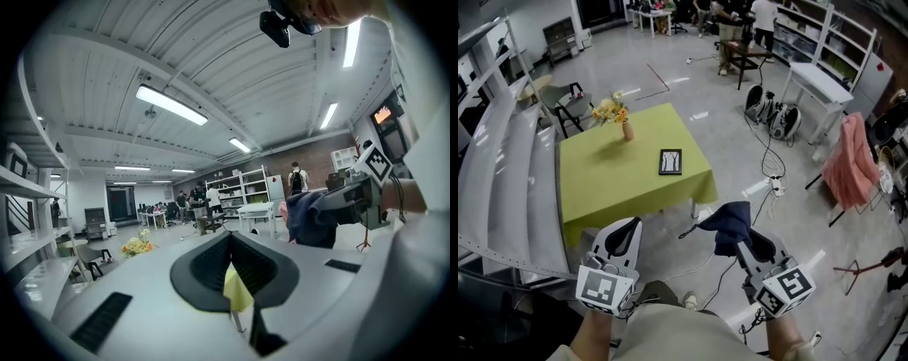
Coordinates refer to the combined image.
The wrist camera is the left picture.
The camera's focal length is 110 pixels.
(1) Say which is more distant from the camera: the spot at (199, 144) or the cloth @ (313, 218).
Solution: The spot at (199, 144).
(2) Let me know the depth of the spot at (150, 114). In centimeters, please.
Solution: 126 centimeters.
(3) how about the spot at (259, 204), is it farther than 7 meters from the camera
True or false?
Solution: False.
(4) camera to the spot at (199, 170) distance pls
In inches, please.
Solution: 233 inches.
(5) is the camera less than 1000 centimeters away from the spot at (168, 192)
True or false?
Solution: True.
